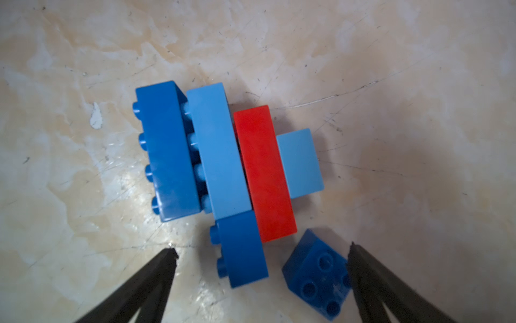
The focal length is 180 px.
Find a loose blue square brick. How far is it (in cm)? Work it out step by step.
Position in the image: (318, 275)
Endpoints: (301, 298), (337, 253)
Span in the image = √((337 − 301)² + (298 − 253)²) = 58 px
Actual span ≈ 3.0 cm
Distance = focal length × actual span ÷ span in the image = 180 × 3.0 ÷ 58 = 9.3 cm
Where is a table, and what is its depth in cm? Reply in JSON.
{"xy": [83, 195], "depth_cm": 11.4}
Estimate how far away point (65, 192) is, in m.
0.113
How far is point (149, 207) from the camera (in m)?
0.117
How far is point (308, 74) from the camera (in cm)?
13.3
